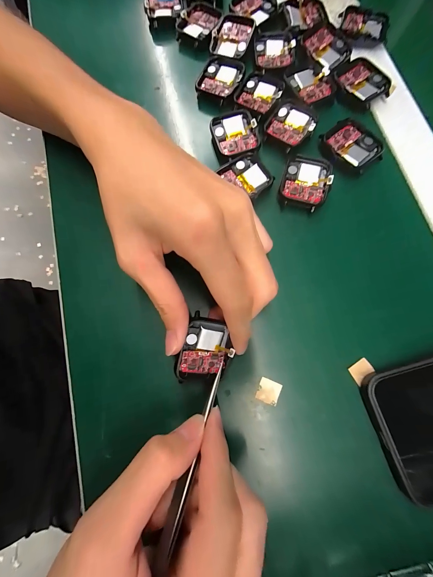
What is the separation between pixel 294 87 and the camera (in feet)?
0.671

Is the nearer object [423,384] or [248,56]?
[423,384]

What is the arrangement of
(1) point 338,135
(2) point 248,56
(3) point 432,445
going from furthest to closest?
(2) point 248,56
(1) point 338,135
(3) point 432,445

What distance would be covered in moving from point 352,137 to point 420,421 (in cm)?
22.8

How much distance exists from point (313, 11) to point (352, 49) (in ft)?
0.195

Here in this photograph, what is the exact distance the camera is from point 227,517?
102mm

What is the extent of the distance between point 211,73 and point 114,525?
1.061 ft

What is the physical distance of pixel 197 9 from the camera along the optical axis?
0.226 meters

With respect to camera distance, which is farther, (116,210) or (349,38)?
(349,38)

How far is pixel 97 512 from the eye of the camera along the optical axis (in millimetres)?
102

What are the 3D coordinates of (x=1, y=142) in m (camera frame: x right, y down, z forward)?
(-1.084, -0.735, 1.151)

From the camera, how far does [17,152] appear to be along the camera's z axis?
115.1 centimetres

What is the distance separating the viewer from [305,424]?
0.230 metres

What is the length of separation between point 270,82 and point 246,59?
35mm

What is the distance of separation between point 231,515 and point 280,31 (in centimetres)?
36.8

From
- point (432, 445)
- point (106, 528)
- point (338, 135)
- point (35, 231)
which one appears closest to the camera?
point (106, 528)

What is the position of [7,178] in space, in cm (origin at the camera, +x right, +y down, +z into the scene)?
(-101.6, -53.4, 111.3)

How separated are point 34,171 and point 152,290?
4.570 feet

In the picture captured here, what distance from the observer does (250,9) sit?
228 millimetres

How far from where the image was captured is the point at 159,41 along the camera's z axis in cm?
24.2

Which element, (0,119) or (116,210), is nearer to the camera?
(116,210)

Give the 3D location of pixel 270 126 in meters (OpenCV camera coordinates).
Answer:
(0.046, -0.139, 0.197)

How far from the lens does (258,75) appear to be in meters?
0.208
